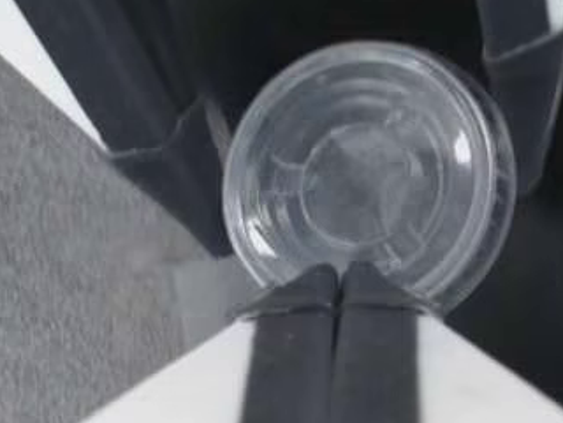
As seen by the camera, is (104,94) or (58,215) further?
(58,215)

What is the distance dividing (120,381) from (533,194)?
0.272 ft

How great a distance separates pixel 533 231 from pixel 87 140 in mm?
90

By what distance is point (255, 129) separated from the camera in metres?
0.151

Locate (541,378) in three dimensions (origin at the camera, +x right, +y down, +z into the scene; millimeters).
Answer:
(42, 27, 180)

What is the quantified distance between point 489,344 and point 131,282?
69mm

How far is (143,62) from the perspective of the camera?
6.02 inches

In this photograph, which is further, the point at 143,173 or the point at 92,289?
the point at 92,289

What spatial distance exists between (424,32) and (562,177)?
3.7 centimetres

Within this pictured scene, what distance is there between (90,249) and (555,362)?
91 mm

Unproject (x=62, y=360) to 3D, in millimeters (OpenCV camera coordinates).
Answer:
(-42, 28, 215)

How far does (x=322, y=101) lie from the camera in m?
0.149

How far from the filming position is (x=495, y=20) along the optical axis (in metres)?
0.145

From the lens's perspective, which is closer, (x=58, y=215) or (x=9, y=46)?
(x=9, y=46)

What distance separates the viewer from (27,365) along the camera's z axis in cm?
21.7

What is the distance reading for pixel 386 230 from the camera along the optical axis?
0.145 meters

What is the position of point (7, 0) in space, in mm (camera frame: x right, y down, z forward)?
(-33, -26, 141)

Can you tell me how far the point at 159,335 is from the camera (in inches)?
8.17

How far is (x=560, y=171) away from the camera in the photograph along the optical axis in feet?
0.611

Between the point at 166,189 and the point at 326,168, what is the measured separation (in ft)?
0.092

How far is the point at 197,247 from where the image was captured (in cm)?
20.8
